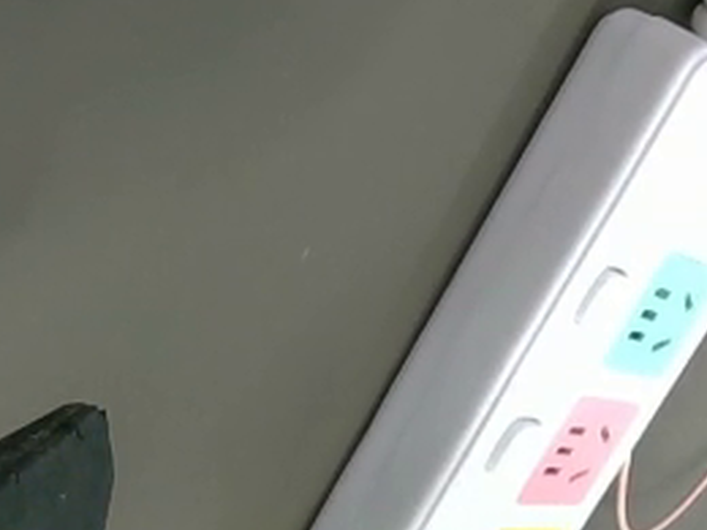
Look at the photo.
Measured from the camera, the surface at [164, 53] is 0.181m away.
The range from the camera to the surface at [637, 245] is 0.244m.
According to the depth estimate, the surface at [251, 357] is 0.228m from the camera.
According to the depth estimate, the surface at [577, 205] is 0.236m from the camera.
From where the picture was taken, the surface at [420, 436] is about 0.249m away.
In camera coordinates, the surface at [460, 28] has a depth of 0.220m.
